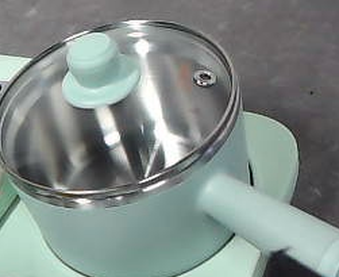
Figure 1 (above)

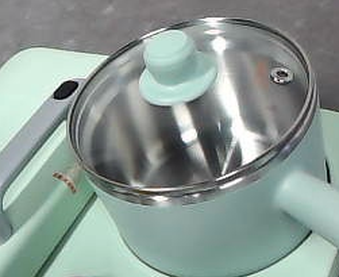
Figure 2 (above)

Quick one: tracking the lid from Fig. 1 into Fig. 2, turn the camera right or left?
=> right
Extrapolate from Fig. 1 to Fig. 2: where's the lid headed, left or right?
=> right
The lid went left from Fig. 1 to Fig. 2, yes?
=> no
